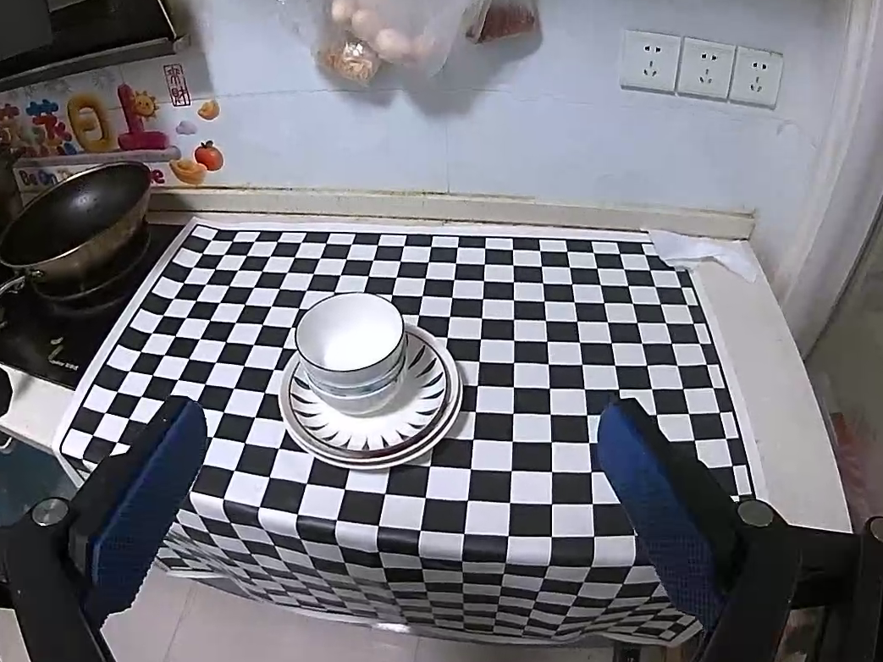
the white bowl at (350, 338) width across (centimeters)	10.4
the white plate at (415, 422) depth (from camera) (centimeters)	52.2
